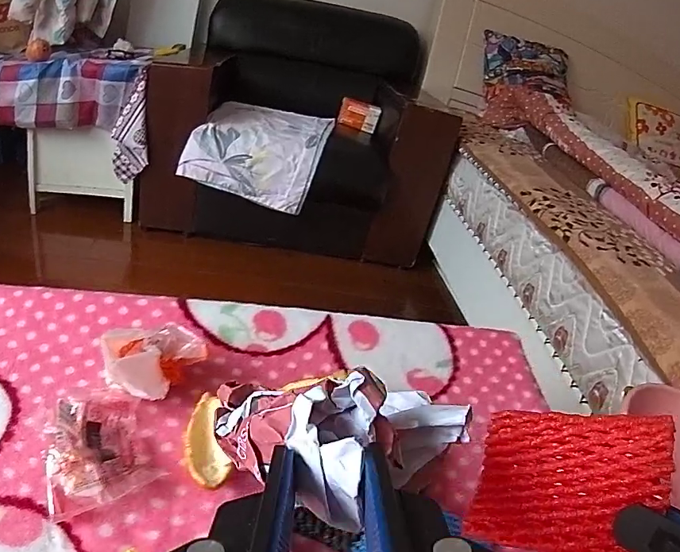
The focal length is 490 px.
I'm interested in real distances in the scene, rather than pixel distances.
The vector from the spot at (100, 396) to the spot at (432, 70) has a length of 1.91 m.
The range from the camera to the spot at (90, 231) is 1.47 m.
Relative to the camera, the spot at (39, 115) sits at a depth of 1.26 m.
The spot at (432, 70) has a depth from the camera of 1.88 m.
